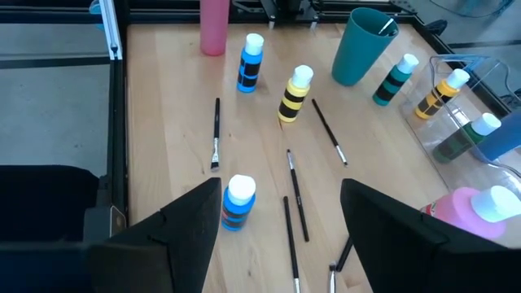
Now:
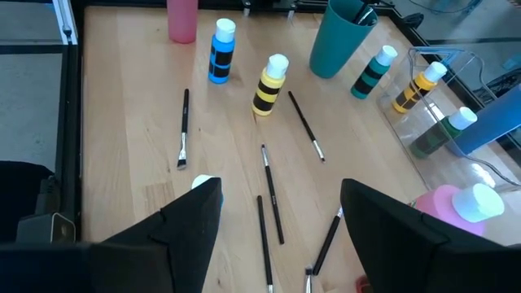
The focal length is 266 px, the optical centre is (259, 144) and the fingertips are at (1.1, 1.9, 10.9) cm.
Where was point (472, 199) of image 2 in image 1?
[490, 200]
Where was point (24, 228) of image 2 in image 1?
[89, 217]
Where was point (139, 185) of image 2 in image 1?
[178, 185]
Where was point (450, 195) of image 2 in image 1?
[469, 197]
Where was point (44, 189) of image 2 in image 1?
[102, 185]
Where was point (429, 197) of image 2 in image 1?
[448, 199]
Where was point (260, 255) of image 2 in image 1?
[287, 251]
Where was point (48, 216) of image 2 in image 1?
[107, 208]
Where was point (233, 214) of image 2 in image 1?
[262, 213]
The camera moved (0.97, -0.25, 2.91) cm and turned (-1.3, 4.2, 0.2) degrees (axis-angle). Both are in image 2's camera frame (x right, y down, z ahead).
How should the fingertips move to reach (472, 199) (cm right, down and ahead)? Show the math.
Match in image 1: (490, 200)
Lens distortion: small
With the camera's turn undone = (490, 200) rotated by (1.3, -4.2, -0.2) degrees = (457, 190)
Parallax in x = 457 - 472 = -15 px
Pixels from centre = 457 - 259 = 198 px
Depth = (focal length * move right - pixels from centre * move ahead) / parallax = (266 * 0.97 - 198 * 2.91) / (-15) = (258.02 - 576.18) / (-15) = -318.16 / (-15) = 21.2 cm
Right of the camera: about 17.3 cm
Down from the camera: about 4.4 cm
Offset = (right, down, depth) - fingertips = (17.3, 4.4, 21.2) - (1.1, 1.9, 10.9) = (16.2, 2.5, 10.3) cm
Between the fingers? no
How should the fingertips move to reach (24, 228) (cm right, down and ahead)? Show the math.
Match in image 1: (89, 217)
Lens distortion: small
With the camera's turn undone = (89, 217) rotated by (1.3, -4.2, -0.2) degrees = (62, 215)
Parallax in x = 62 - 24 = 38 px
Pixels from centre = 62 - 259 = -197 px
Depth = (focal length * move right - pixels from centre * move ahead) / parallax = (266 * 0.97 - (-197) * 2.91) / 38 = (258.02 - (-573.27)) / 38 = 831.29 / 38 = 21.9 cm
Right of the camera: about -19.6 cm
Down from the camera: about 7.0 cm
Offset = (right, down, depth) - fingertips = (-19.6, 7.0, 21.9) - (1.1, 1.9, 10.9) = (-20.7, 5.1, 11.0) cm
Between the fingers? no
